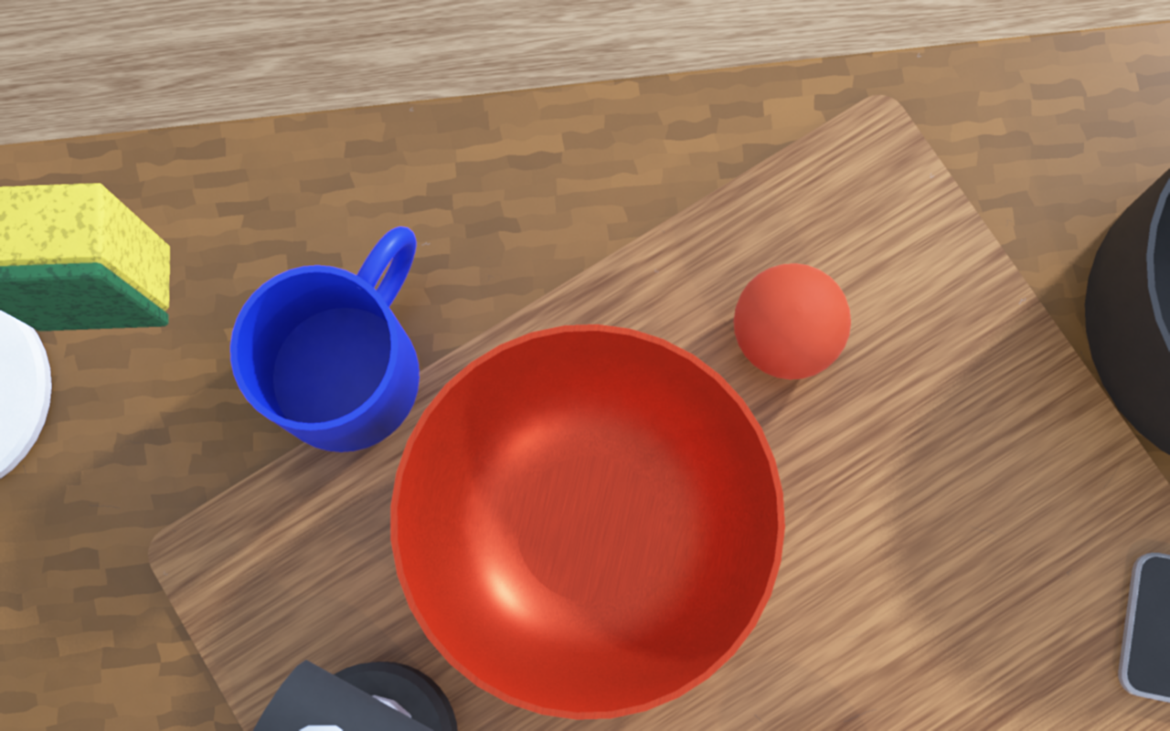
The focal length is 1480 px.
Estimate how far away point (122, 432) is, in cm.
74.8
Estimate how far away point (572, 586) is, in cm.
72.5
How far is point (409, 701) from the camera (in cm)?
68.5
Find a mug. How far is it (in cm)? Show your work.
Position in the image: (331, 350)
Edge pixels: (322, 266), (327, 450)
Span in pixels = √((327 − 322)² + (450 − 266)²) = 184 px
Real span ≈ 9.0 cm
Distance from the camera = focal length × real span ÷ span in pixels = 1480 × 9.0 ÷ 184 = 72.4 cm
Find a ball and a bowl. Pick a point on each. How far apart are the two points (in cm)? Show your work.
Ball: pixel (792, 321), depth ≈ 69.4 cm
Bowl: pixel (587, 522), depth ≈ 73.0 cm
Gap across the image ≈ 13.8 cm
Depth gap = 73.0 − 69.4 = 3.6 cm
Total distance = √(gap across the image² + depth gap²) = √(13.8² + 3.6²) = 14.3 cm
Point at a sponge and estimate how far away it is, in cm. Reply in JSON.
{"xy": [79, 260], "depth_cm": 54.2}
